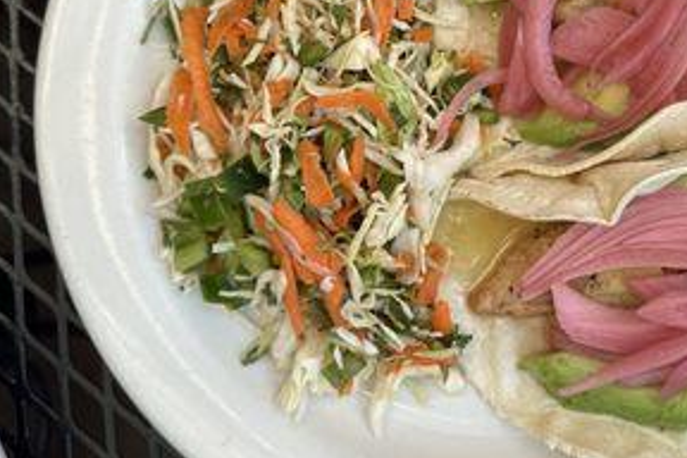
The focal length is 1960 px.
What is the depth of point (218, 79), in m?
0.559
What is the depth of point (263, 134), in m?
0.548
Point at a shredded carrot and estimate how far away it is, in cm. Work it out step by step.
Location: (201, 75)
Edge pixels: (187, 8), (218, 151)
Size in the image = √((218 - 187)² + (151 - 8)²) = 146 px
Physical size ≈ 4.1 cm
Depth = focal length · physical size / size in the image = 1960 · 4.1 / 146 = 55.0 cm
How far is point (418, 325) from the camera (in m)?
0.558
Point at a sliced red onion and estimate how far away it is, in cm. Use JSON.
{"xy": [659, 239], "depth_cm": 54.8}
